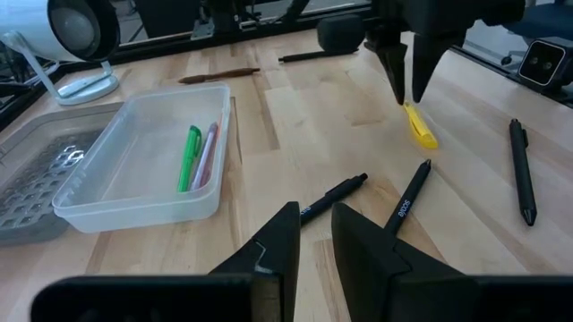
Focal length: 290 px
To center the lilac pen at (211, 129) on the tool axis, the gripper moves 11 cm to the left and 3 cm down.
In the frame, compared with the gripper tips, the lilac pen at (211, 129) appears higher.
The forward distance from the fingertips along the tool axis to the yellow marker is 20 cm.
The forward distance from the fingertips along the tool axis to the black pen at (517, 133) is 19 cm.
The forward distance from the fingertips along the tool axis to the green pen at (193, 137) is 24 cm.
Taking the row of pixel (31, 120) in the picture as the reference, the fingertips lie below it.
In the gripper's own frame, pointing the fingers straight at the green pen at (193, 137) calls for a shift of 12 cm to the left and 3 cm down.
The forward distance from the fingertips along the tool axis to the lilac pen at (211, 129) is 26 cm.
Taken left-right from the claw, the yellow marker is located 13 cm to the right.
